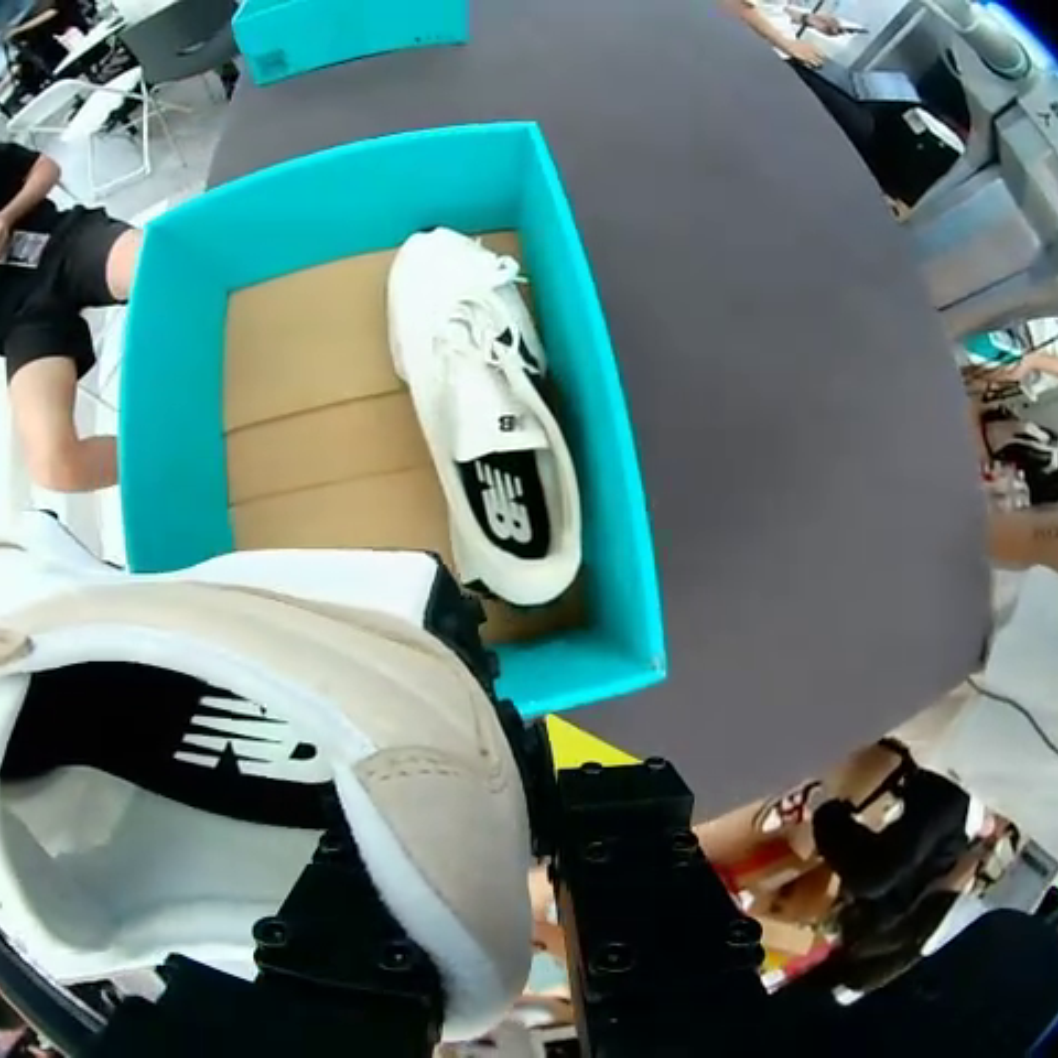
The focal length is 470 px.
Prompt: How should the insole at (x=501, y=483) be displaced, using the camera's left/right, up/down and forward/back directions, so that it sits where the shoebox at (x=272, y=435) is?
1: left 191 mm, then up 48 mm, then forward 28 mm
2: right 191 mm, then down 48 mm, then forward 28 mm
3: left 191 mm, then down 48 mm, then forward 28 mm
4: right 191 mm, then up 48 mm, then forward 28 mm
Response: 1

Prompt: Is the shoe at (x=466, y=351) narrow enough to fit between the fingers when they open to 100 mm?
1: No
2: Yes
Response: 2

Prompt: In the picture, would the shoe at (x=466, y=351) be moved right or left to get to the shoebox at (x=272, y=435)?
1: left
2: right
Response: 1

